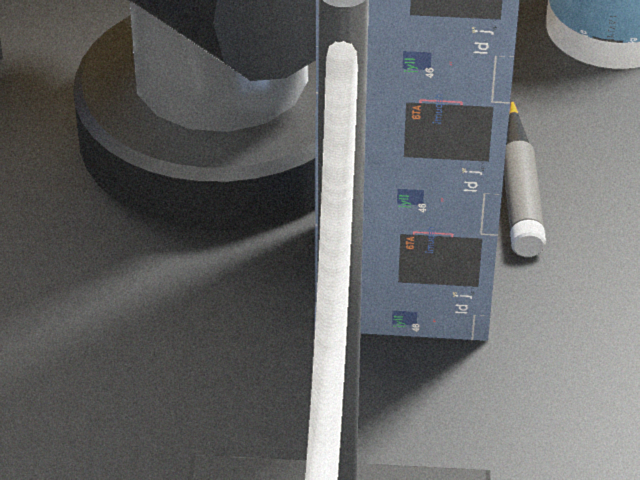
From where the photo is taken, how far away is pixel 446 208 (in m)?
0.738

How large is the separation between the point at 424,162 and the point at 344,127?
0.171 m

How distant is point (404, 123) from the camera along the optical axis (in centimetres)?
71.1

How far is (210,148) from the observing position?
817mm

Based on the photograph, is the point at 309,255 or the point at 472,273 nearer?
the point at 472,273

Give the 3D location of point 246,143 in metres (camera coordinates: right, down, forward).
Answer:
(-0.031, -0.040, 0.819)

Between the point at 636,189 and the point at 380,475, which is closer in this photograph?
the point at 380,475

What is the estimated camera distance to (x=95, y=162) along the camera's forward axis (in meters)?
0.838

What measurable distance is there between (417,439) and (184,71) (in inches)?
7.09

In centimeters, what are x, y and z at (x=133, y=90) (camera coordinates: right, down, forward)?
(-8.0, -6.4, 84.4)

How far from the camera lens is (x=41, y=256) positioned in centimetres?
82.0

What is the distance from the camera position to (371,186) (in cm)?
73.3

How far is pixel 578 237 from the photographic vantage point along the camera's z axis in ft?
2.722

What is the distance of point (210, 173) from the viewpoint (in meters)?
0.808

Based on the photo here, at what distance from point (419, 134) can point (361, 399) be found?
114mm

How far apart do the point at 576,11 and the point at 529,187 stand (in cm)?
11.0

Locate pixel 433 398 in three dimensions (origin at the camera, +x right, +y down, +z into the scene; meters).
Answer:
(0.044, 0.061, 0.764)

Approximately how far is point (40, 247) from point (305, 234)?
111 mm

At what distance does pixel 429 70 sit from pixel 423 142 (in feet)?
0.110

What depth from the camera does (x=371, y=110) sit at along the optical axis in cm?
70.8
